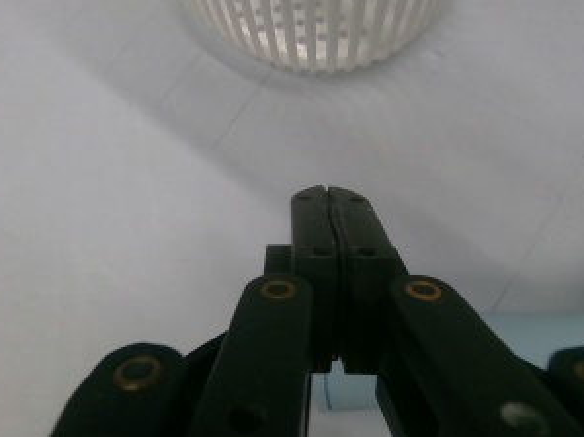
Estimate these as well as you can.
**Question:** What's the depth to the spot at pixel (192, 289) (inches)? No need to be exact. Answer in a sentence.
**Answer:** The depth of the spot at pixel (192, 289) is 6 in.

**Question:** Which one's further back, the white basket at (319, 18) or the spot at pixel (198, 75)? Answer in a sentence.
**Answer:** When the white basket at (319, 18) and the spot at pixel (198, 75) are compared by camera distance, the farther is the spot at pixel (198, 75).

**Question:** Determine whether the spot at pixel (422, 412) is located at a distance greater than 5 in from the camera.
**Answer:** No.

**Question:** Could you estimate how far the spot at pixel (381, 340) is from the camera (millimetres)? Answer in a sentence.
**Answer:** The spot at pixel (381, 340) appears at a camera distance of 79 mm.

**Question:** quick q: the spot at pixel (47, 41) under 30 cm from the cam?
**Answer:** Yes.

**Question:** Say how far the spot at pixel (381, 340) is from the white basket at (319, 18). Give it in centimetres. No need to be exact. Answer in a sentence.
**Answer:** distance from the spot at pixel (381, 340) to the white basket at (319, 18) is roughly 11 cm

